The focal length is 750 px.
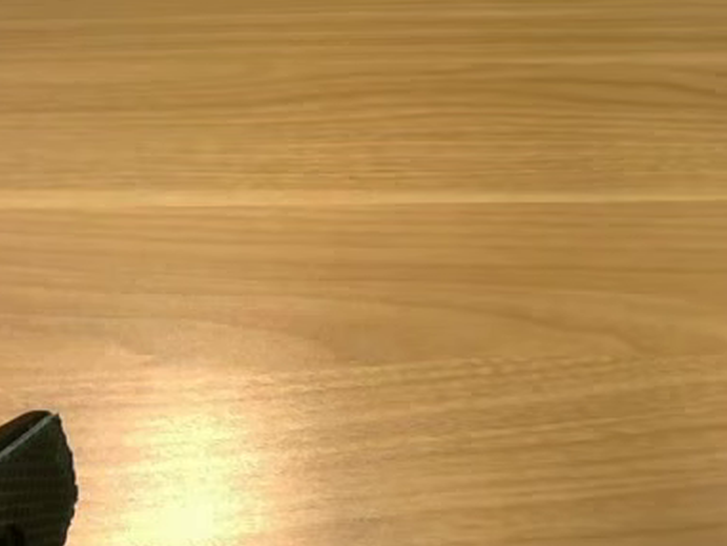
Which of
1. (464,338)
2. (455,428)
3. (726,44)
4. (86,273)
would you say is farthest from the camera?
(726,44)

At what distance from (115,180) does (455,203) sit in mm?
144

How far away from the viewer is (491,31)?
402mm

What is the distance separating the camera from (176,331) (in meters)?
0.27

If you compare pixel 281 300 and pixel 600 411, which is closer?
pixel 600 411

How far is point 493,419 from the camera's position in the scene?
24.1cm

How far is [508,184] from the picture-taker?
0.32m

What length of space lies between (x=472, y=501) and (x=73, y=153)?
0.23 meters

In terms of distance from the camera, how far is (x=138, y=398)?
250mm

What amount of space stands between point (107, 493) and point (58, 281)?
0.297ft

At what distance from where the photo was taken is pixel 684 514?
0.715ft

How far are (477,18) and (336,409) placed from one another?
10.31 inches

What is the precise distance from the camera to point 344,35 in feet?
1.31

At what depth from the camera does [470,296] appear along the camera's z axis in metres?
0.28

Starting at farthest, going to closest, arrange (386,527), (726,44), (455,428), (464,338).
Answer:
(726,44), (464,338), (455,428), (386,527)

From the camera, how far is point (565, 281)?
278 millimetres

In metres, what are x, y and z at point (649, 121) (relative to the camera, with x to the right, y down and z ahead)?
(0.137, -0.072, 0.344)

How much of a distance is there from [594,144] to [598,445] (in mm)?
154

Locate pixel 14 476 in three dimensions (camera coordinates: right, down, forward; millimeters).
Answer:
(-34, 19, 77)

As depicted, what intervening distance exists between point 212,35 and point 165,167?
110 millimetres

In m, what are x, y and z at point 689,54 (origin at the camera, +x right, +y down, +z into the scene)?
(0.177, -0.118, 0.385)

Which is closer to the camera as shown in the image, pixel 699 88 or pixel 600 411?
pixel 600 411

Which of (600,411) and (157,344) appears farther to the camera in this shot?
(157,344)
